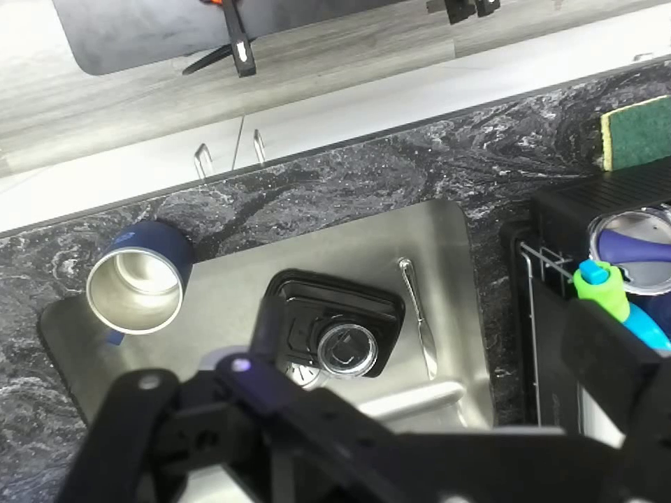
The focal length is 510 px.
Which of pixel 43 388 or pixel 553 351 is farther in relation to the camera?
pixel 43 388

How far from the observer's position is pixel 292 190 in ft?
1.865

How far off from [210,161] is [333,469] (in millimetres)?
594

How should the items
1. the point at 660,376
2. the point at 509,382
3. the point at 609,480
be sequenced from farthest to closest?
the point at 509,382
the point at 660,376
the point at 609,480

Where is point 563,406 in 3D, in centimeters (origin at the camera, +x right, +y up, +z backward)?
(26.7, -18.2, -60.2)

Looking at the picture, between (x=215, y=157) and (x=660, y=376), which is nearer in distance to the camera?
(x=660, y=376)

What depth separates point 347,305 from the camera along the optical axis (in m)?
0.741

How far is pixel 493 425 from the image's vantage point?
0.746 m

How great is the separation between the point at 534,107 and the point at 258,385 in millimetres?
552

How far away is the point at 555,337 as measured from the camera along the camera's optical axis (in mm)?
563

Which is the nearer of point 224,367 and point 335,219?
point 224,367

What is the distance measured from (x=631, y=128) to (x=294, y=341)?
20.08 inches

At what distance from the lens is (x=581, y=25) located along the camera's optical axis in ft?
4.279

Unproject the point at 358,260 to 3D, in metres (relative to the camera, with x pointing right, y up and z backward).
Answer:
(0.035, -0.013, -0.764)

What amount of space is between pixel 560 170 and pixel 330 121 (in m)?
0.298

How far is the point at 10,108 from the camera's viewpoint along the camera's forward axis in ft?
4.039

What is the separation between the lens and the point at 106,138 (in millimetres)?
1280

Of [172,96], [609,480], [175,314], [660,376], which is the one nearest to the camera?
[609,480]

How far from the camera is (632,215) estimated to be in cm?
48.1

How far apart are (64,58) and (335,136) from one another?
93.4 centimetres

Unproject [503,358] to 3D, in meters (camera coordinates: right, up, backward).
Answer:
(0.227, -0.145, -0.693)

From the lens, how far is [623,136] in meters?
0.582

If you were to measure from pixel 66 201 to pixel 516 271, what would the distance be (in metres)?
0.537
